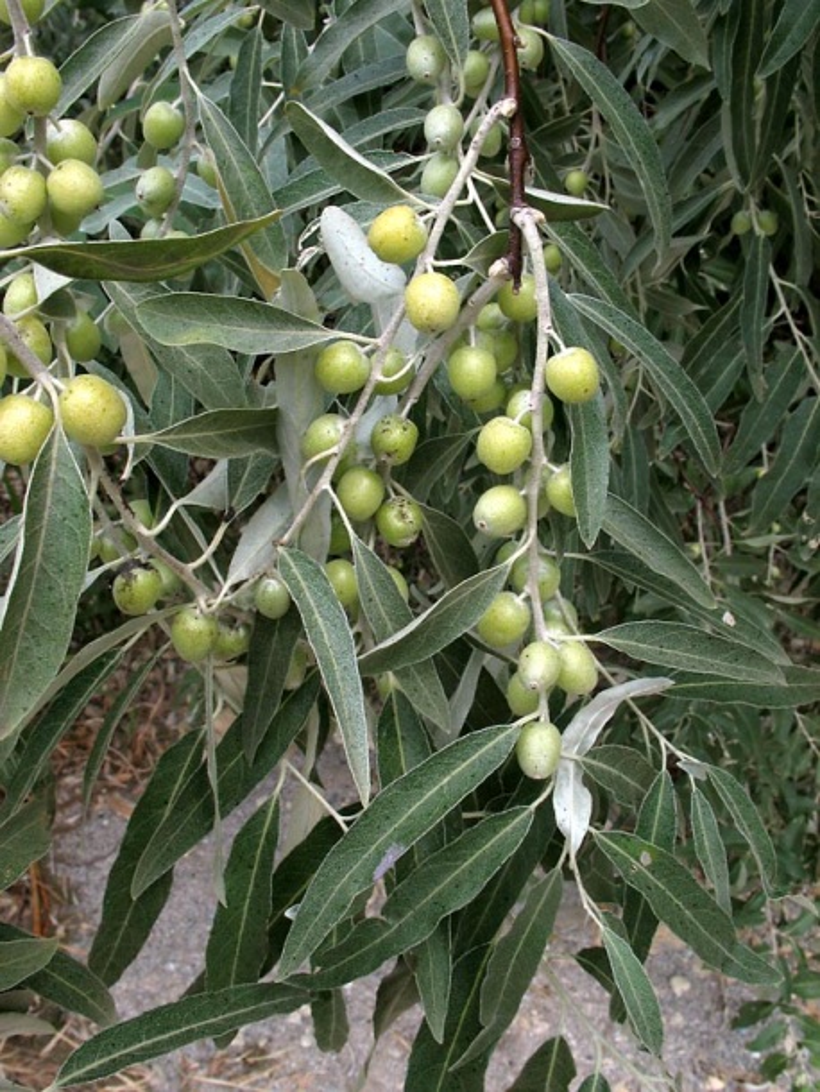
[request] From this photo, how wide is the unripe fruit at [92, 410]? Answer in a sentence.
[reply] Edge to edge, the unripe fruit at [92, 410] spans 1.3 centimeters.
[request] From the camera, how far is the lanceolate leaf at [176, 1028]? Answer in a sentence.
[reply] In this image, the depth of the lanceolate leaf at [176, 1028] is roughly 35.0 centimeters.
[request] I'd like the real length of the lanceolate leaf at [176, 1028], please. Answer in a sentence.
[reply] The longest side of the lanceolate leaf at [176, 1028] is approximately 5.5 centimeters.
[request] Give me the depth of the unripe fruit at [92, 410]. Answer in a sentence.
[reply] Along the camera's viewing axis, the unripe fruit at [92, 410] is 28.5 centimeters out.
